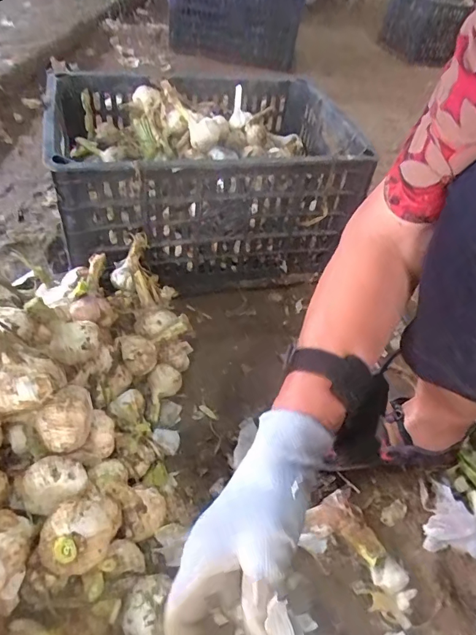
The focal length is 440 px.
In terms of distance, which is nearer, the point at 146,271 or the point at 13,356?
the point at 13,356

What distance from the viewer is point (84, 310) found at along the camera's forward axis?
19.08 inches

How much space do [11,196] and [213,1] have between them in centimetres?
107.0

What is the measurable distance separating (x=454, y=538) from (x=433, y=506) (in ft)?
0.121

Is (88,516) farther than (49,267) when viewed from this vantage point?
No

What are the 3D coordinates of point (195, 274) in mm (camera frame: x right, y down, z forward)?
(-65, -66, 674)

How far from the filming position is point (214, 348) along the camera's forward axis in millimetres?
636

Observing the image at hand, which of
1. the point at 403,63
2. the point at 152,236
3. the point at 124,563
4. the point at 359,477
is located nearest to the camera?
the point at 124,563

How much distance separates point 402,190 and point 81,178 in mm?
363

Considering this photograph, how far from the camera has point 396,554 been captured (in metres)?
0.466

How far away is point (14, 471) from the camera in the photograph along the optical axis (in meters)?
0.390

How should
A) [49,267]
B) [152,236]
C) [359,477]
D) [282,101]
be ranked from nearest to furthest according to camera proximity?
[359,477] → [152,236] → [49,267] → [282,101]

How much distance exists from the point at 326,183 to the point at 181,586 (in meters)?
0.506

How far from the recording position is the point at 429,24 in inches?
68.04

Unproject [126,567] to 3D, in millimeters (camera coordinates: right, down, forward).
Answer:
(-102, 228, 399)

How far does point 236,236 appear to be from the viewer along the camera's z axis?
2.126ft

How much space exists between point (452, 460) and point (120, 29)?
1.338 meters

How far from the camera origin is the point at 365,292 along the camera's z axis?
343mm

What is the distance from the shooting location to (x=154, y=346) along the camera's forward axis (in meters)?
0.531

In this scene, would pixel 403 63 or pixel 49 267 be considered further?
pixel 403 63

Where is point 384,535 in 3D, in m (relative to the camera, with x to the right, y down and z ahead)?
(0.162, 0.240, 0.484)

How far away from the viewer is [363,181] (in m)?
0.622

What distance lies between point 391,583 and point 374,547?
3.5cm
